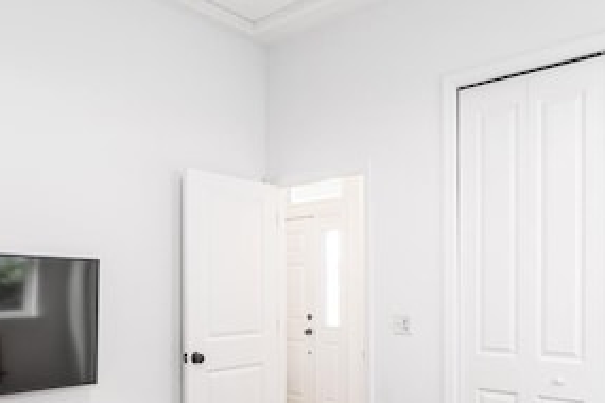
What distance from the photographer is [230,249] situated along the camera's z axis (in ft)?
12.3

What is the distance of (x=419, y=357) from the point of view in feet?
10.4

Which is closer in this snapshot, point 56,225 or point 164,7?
point 56,225

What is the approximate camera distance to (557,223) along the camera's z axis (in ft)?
9.14

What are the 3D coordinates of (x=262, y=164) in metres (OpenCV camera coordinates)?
(-0.28, -0.24, 4.20)

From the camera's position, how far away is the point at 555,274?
276 cm

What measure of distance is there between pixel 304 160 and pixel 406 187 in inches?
33.1

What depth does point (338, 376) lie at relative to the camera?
17.5 ft

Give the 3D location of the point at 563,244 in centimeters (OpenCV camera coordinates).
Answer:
(125, 22, 275)

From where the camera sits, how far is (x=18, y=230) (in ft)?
9.60

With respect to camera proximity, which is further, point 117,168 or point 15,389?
point 117,168

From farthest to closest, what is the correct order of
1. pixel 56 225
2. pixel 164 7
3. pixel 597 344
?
pixel 164 7 → pixel 56 225 → pixel 597 344

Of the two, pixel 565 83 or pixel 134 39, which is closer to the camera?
pixel 565 83

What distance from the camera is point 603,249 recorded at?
2625 millimetres

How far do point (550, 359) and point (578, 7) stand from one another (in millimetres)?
1664

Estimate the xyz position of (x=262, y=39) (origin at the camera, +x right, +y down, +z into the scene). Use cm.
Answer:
(-27, -108, 421)

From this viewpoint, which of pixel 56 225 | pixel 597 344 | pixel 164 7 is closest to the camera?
pixel 597 344

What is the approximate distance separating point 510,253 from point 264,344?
1742 mm

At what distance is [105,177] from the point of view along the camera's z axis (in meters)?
3.30

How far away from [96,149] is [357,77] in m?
1.59

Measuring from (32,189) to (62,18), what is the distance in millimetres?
920

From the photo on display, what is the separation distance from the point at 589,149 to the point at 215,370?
7.86 feet

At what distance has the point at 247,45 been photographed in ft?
13.8
